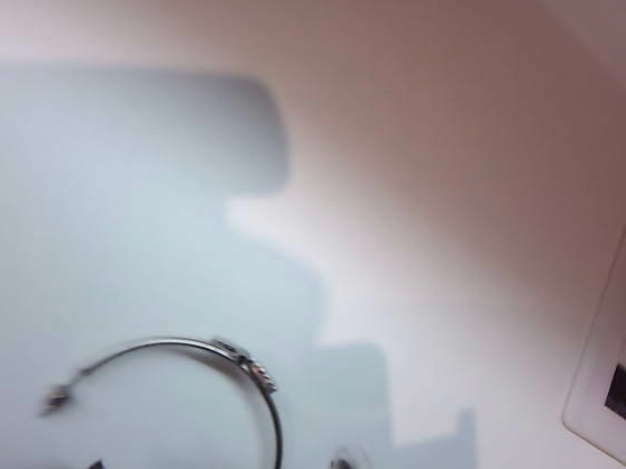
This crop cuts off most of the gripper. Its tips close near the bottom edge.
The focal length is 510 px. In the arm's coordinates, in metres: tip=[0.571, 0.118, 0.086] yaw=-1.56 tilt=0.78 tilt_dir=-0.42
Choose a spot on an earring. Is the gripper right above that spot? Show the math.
Earring: pixel (259, 375)
Spot straight below the gripper: (191, 438)
Error right in the image ≈ 0.016 m
Error up in the image ≈ 0.015 m
Image right, in the arm's axes = (cos(yaw), sin(yaw)) = (cos(-1.56), sin(-1.56)) = (0.011, -1.000)
Image up, in the arm's axes = (-sin(yaw), cos(yaw)) = (1.000, 0.011)
Move = error right · image right + error up · image up = 0.016 · (0.011, -1.000) + 0.015 · (1.000, 0.011) = (0.015, -0.016) m
Target = tip + move = (0.571, 0.118) + (0.015, -0.016) = (0.586, 0.102) m
Distance to move = √(0.015² + (-0.016)²) = 0.022 m
Lined up (within 0.02 m)? 0.022 ≥ 0.02, so no
